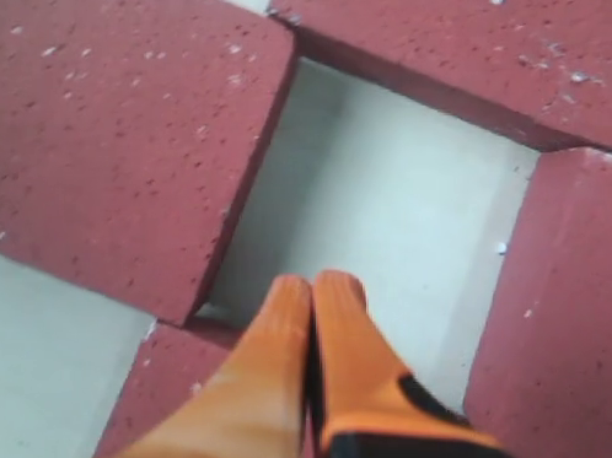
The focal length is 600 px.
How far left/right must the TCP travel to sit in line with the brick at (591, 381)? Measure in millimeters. 99 millimeters right.
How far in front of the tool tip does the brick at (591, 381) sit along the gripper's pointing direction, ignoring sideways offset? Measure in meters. About 0.075 meters.
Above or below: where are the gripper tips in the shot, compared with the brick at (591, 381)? Above.
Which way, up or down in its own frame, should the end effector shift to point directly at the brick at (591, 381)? Down.
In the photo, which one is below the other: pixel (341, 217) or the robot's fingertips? The robot's fingertips.
